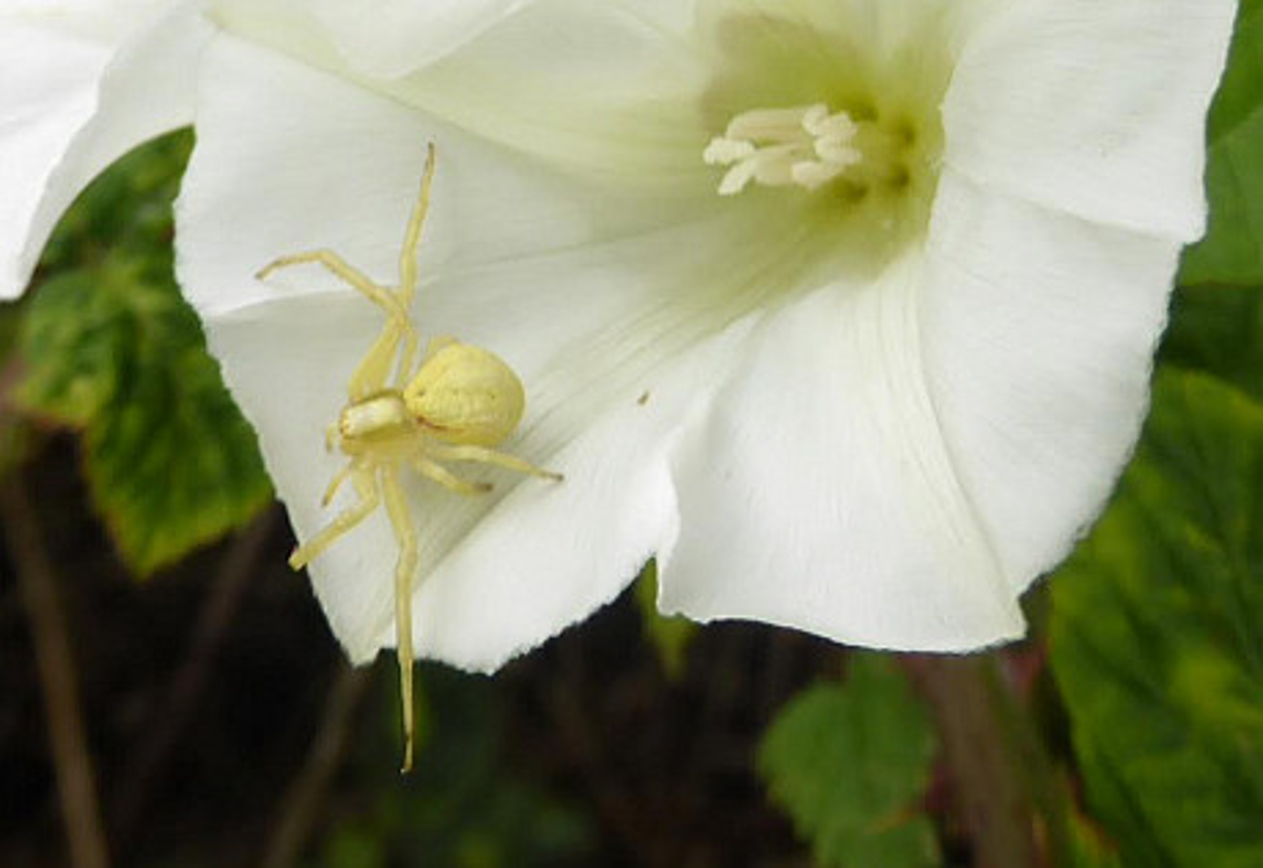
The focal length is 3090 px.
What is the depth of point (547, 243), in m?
0.154
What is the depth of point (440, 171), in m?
0.152
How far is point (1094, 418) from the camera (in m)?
0.131
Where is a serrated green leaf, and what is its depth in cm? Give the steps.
Position in the image: (138, 372)
Edges: (94, 185), (177, 558)
Span in pixels = √((177 - 94)² + (558 - 185)²) = 382 px
Actual span ≈ 2.3 cm
Distance from the camera = focal length · actual span / span in pixels = 3090 · 2.3 / 382 = 18.6 cm
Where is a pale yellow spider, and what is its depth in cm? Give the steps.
Position in the image: (410, 427)
Edges: (404, 767), (432, 146)
Span in pixels = √((432 - 404)² + (767 - 146)²) = 622 px
Actual span ≈ 3.0 cm
Distance from the camera = focal length · actual span / span in pixels = 3090 · 3.0 / 622 = 14.9 cm
